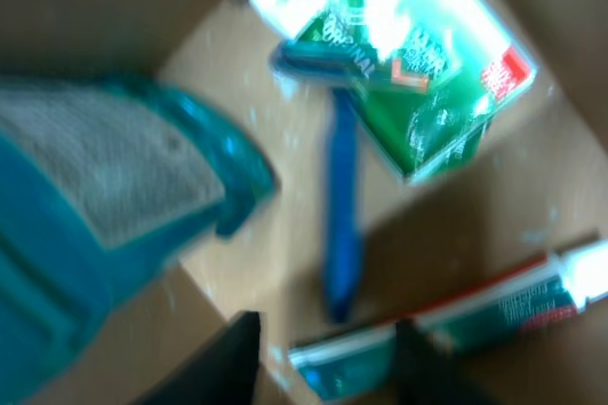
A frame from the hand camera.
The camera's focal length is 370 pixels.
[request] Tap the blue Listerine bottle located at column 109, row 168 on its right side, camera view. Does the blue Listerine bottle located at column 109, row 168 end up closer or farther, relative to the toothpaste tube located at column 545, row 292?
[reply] Farther.
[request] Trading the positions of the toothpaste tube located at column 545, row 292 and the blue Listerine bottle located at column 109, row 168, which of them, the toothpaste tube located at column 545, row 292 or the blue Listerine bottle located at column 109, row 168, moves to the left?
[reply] The toothpaste tube.
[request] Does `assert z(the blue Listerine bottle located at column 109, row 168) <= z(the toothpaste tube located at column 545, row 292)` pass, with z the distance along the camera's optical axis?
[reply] Yes.
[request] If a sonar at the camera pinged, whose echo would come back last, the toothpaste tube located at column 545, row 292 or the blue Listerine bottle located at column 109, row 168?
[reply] The toothpaste tube.
